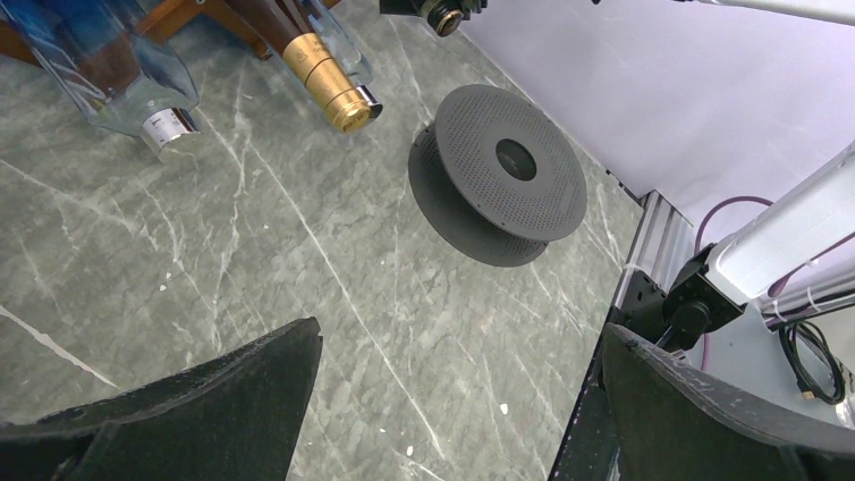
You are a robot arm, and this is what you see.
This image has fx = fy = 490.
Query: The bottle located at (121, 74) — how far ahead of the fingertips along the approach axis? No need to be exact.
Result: 21 centimeters.
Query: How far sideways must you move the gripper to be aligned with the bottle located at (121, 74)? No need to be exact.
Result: Left: 22 centimeters.
